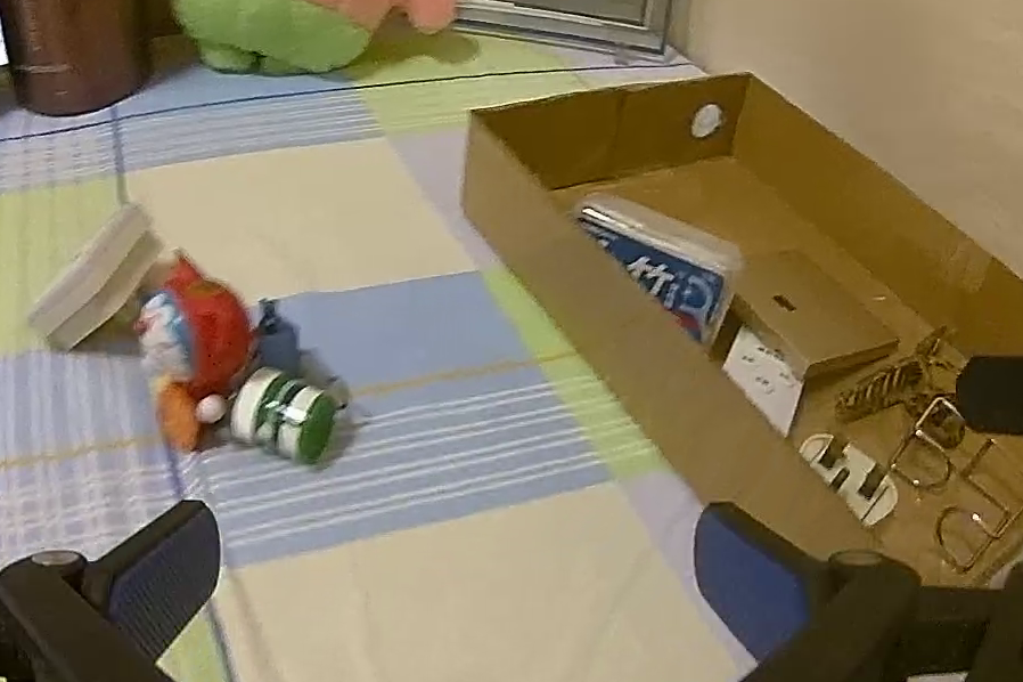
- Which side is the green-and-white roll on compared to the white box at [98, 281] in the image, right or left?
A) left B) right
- B)
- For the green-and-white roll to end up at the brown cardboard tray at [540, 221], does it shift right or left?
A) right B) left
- A)
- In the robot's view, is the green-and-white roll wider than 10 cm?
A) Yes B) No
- B)
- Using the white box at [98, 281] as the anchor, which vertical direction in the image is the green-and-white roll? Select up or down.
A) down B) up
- A)
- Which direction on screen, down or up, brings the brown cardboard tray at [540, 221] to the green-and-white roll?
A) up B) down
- B)
